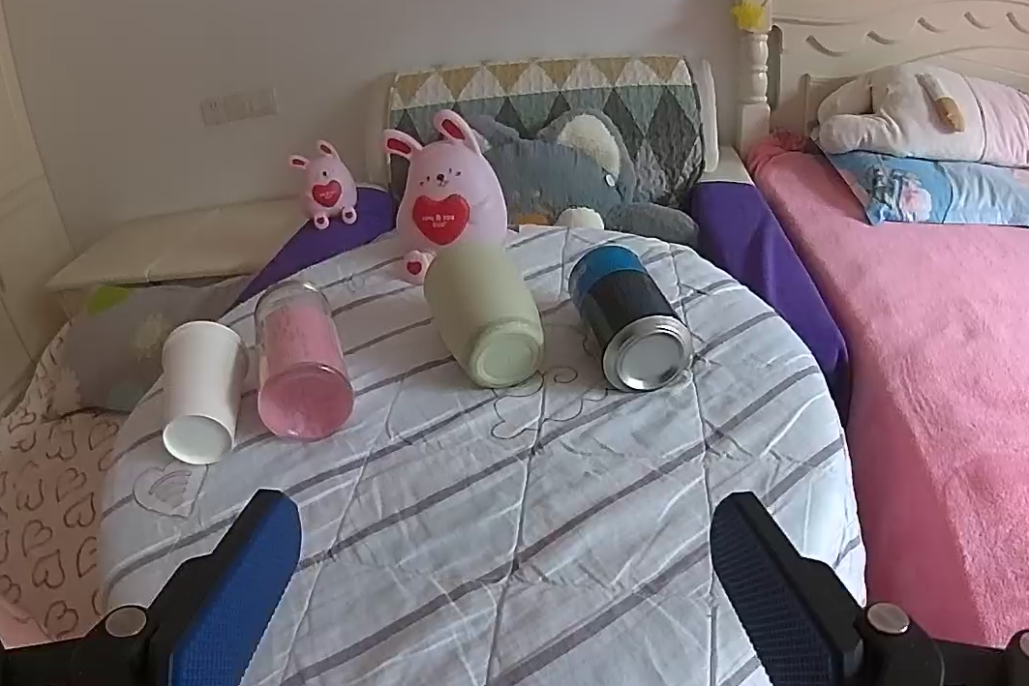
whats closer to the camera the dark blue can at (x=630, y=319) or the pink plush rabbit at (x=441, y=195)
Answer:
dark blue can
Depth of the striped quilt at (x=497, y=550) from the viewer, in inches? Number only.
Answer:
12.5
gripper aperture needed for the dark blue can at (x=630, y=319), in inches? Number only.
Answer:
2.3
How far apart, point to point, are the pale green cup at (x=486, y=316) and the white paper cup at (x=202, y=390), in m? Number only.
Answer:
0.211
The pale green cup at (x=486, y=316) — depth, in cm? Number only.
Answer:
41.5
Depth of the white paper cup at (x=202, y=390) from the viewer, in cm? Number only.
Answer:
38.8
